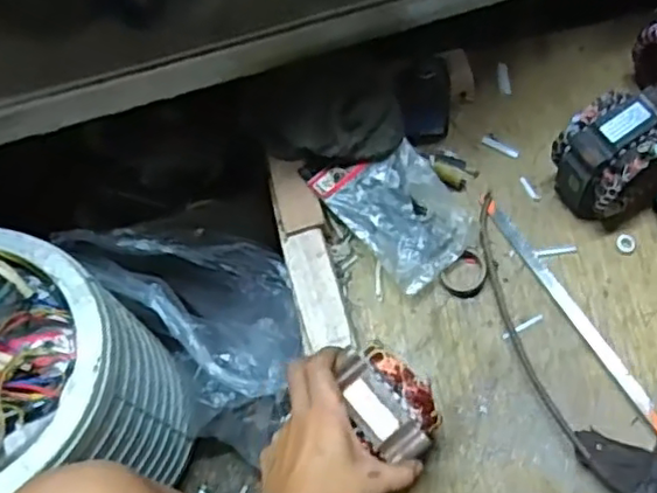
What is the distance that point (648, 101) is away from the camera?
0.596m

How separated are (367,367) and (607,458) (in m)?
0.234

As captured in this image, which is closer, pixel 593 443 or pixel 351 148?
pixel 593 443

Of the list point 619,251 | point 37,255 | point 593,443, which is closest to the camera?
point 593,443

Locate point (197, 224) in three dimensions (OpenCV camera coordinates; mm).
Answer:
(-152, -25, 897)

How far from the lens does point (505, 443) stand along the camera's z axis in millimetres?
607

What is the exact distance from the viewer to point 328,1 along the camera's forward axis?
73.9cm

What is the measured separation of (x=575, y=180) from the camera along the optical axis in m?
0.625

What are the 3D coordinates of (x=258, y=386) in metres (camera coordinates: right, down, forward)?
(-0.069, 0.149, 0.756)

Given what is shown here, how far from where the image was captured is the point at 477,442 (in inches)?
24.16

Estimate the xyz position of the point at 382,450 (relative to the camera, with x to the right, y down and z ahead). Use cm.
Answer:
(4.3, 15.7, 52.9)

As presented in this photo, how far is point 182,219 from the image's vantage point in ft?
2.925

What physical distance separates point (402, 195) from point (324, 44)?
0.185 metres

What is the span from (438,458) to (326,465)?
0.558 ft

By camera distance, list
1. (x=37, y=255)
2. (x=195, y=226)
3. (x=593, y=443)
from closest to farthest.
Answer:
(x=593, y=443), (x=37, y=255), (x=195, y=226)

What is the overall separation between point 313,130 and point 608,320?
1.089ft

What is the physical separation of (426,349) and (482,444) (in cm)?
10.3

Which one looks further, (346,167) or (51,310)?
(51,310)

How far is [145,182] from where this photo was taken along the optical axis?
88.3 centimetres

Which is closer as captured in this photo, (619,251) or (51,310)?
(619,251)

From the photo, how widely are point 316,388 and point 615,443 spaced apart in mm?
283

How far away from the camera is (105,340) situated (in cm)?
70.9

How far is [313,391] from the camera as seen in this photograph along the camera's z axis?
52.2 cm
